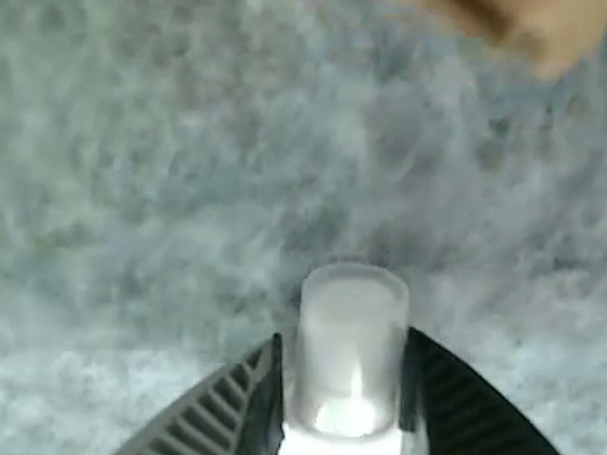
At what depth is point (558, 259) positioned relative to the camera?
0.12m

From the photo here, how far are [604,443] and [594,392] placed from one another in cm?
1.7

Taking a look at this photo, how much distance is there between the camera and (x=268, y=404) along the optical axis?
0.11 m

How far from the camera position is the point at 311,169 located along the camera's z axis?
106 mm

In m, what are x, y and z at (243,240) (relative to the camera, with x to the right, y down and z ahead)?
(-0.010, 0.002, 0.109)

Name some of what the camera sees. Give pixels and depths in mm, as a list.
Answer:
- carpet (61,143): 98 mm

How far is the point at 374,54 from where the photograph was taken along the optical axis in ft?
0.33

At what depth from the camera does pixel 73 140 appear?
99 millimetres

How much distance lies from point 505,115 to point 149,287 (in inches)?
2.47

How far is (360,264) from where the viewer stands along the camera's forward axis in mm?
115

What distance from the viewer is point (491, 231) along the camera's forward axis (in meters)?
0.12

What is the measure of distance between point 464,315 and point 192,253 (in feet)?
0.17

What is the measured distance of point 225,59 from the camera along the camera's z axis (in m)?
0.10

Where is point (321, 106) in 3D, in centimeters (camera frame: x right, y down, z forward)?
(0.3, -1.8, 10.2)

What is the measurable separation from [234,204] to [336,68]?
1.00 inches
